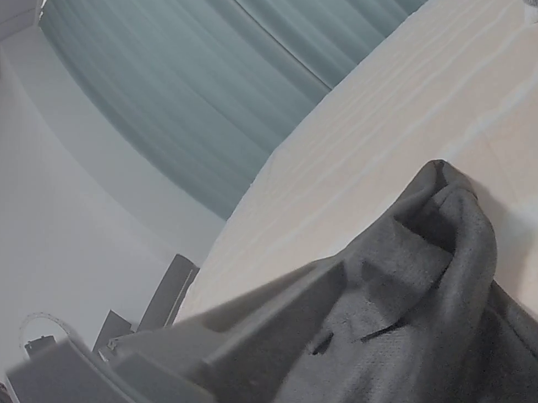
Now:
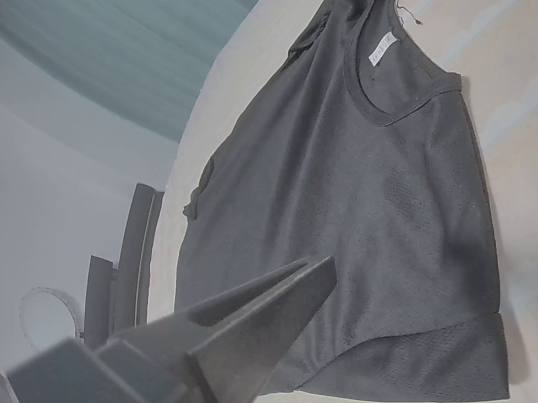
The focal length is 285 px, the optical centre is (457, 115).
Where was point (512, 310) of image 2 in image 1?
out of view
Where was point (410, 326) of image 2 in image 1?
out of view
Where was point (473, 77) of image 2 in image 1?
out of view
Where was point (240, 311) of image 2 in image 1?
on the gripper
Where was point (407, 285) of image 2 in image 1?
out of view
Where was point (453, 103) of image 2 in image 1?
out of view
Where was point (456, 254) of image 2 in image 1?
out of view
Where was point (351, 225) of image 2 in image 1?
out of view
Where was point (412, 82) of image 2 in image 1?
out of view
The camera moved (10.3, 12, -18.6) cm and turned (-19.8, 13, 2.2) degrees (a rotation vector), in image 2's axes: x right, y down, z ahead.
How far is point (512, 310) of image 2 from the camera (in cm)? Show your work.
In image 1: out of view, so can't triangulate
Depth by eye ≈ 10.8 cm
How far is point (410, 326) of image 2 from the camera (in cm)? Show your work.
In image 1: out of view, so can't triangulate
Depth by eye ≈ 12.3 cm
